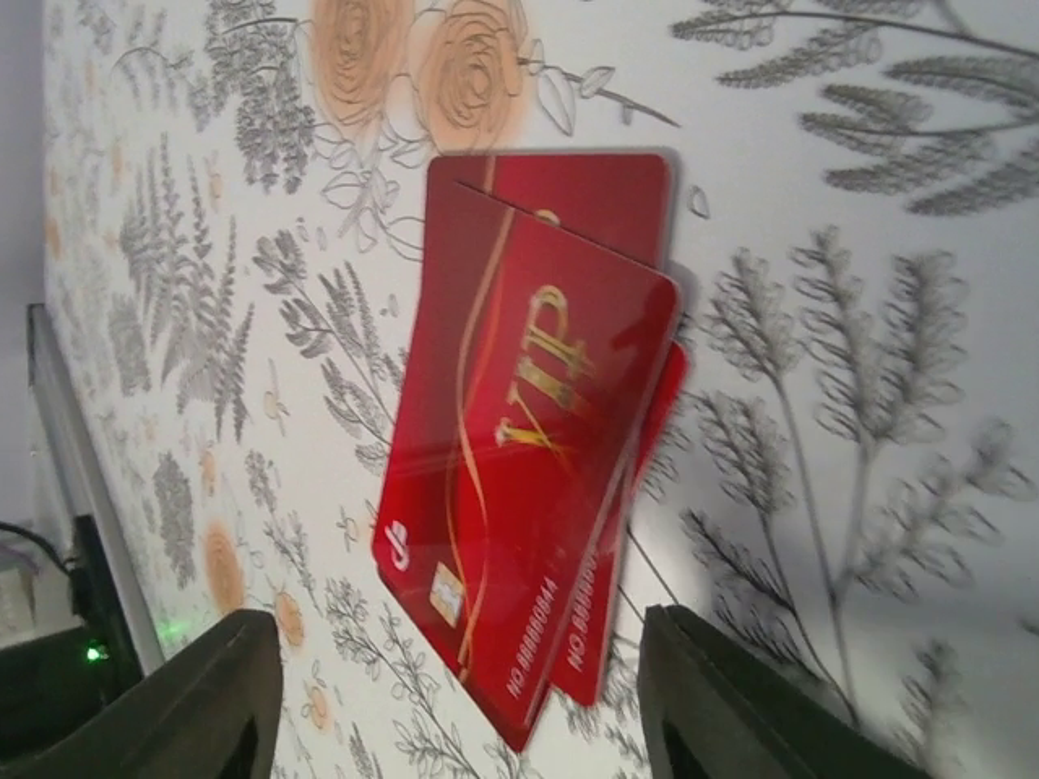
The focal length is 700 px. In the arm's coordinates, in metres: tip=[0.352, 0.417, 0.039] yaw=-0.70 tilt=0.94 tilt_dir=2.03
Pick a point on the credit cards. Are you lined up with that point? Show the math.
Credit cards: pixel (526, 438)
Going straight down, the gripper lands at: (588, 599)
Offset right in the image ≈ -0.012 m
Offset up in the image ≈ 0.024 m
Image right, in the arm's axes = (cos(yaw), sin(yaw)) = (cos(-0.70), sin(-0.70)) = (0.765, -0.644)
Image up, in the arm's axes = (-sin(yaw), cos(yaw)) = (0.644, 0.765)
Move = offset right × image right + offset up × image up = -0.012 × (0.765, -0.644) + 0.024 × (0.644, 0.765) = (0.006, 0.026) m
New position = tip + move = (0.352, 0.417) + (0.006, 0.026) = (0.358, 0.443) m
Distance to move = √(0.006² + 0.026²) = 0.027 m
Lined up (within 0.02 m)? 0.027 ≥ 0.02, so no
